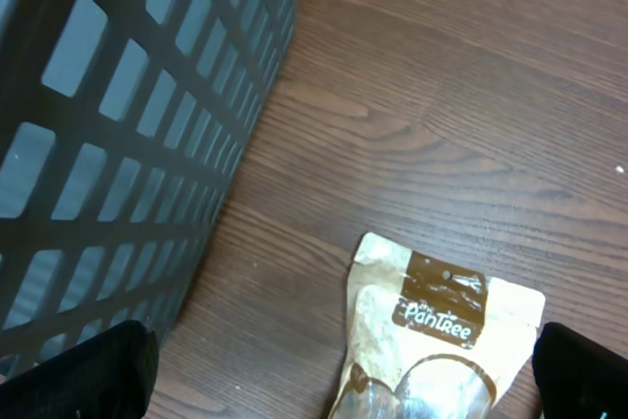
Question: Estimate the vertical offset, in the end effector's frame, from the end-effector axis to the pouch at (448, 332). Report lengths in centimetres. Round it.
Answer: It's 15 cm down.

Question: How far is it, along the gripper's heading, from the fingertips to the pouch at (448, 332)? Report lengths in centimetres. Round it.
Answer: About 16 cm, forward only.

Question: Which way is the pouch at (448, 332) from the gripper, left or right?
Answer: Pretty sure it's right.

